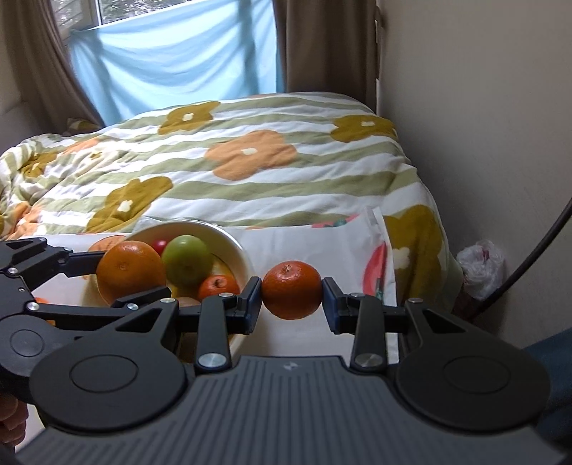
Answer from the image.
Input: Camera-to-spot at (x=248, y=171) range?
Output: 727 mm
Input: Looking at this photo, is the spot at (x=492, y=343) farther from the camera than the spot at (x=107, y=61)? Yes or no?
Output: no
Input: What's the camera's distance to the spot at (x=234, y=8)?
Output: 1052 mm
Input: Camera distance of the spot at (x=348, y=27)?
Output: 1027 mm
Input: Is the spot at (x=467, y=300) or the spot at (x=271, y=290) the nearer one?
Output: the spot at (x=271, y=290)
